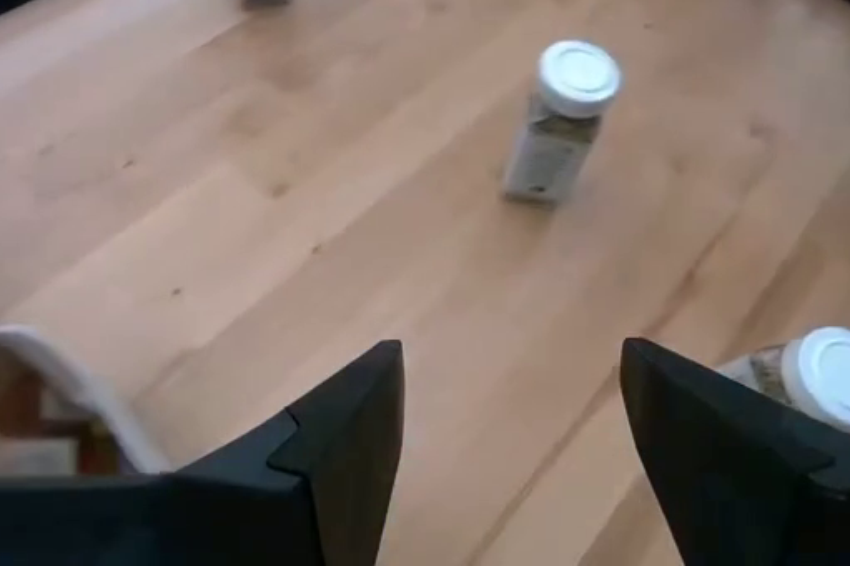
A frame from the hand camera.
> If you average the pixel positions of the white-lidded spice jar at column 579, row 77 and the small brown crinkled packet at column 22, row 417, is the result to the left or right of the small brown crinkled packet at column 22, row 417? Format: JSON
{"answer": "right"}
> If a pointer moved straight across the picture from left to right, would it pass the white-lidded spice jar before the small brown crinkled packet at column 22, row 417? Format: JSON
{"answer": "no"}
